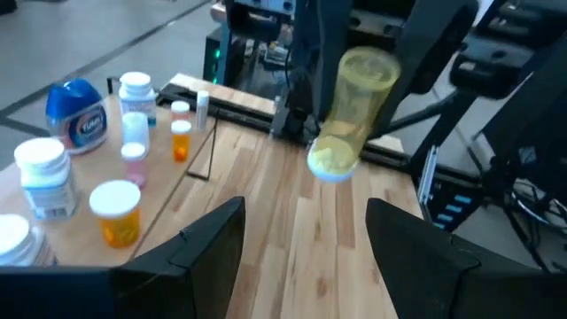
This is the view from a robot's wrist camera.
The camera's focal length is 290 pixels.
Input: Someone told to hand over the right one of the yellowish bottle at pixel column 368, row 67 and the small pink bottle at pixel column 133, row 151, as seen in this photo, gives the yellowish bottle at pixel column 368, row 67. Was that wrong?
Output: no
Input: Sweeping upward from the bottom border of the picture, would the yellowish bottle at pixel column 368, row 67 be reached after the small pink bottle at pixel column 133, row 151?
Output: yes
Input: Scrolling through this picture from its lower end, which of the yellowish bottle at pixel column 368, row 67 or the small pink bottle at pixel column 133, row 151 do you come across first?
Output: the small pink bottle
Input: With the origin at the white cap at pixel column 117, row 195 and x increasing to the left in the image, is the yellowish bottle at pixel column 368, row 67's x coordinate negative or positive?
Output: negative
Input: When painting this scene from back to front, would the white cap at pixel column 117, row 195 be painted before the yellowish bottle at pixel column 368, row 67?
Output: yes
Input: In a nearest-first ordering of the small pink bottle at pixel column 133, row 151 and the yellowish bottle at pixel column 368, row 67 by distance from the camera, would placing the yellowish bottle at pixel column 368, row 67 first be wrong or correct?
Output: correct
